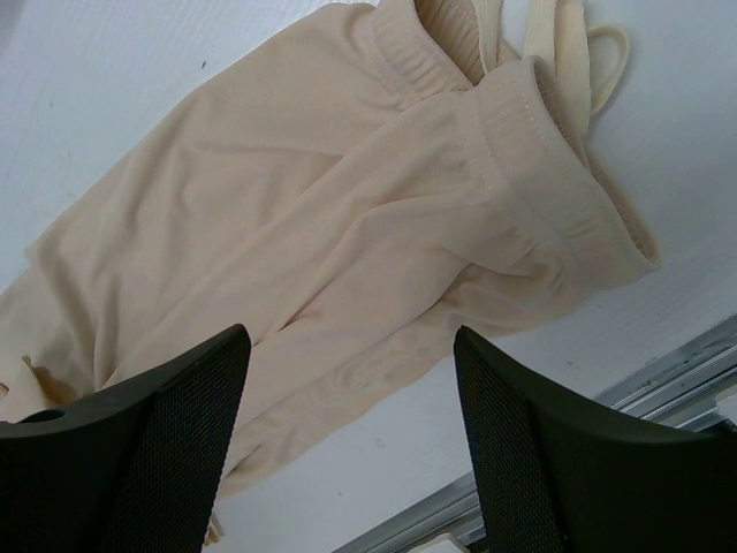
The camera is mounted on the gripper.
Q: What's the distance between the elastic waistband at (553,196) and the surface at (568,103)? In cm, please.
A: 6.2 centimetres
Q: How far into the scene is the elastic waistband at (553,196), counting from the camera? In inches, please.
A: 7.1 inches
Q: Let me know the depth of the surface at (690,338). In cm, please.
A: 24.1 centimetres
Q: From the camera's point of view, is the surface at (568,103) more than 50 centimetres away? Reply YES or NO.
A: NO
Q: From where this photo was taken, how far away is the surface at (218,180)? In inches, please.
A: 10.9 inches
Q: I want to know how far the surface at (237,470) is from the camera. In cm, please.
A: 37.7 centimetres
